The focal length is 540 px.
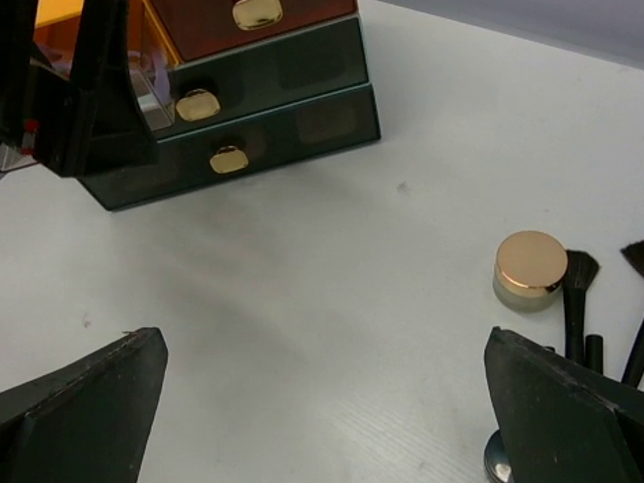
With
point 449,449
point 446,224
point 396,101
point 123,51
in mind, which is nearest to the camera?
point 123,51

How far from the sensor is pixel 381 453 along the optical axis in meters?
0.420

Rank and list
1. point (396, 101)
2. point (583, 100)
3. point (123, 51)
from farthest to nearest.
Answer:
point (396, 101)
point (583, 100)
point (123, 51)

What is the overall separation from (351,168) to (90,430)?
50.8cm

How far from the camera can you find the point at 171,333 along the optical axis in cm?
52.4

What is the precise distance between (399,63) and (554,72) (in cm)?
17.9

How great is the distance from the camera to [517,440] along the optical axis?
0.396 ft

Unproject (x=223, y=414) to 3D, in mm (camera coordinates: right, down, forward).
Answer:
(-87, 152, 466)

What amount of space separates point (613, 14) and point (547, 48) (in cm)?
7.2

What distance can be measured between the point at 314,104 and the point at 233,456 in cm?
33.8

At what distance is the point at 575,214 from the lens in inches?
19.80

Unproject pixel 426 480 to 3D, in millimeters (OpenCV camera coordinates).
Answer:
(80, 183, 403)

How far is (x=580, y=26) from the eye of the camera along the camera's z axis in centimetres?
63.2

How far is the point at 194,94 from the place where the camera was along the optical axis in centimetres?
50.0

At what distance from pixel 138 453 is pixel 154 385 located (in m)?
0.019

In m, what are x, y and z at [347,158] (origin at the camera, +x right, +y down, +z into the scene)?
(0.028, -0.091, 0.599)

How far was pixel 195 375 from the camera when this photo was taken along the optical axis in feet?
1.615

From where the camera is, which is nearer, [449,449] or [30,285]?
[449,449]

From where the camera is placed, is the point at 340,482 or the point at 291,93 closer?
the point at 340,482

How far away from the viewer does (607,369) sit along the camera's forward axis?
1.378 ft

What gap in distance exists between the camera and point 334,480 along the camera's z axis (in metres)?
0.416

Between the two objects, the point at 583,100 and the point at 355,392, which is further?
the point at 583,100

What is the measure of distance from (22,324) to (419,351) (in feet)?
1.378
